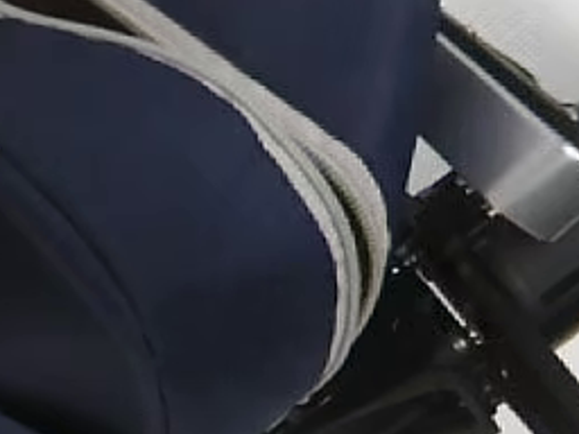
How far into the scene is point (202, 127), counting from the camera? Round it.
~22 centimeters.
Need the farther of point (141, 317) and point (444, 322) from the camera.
Point (444, 322).
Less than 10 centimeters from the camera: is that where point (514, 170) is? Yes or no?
No.
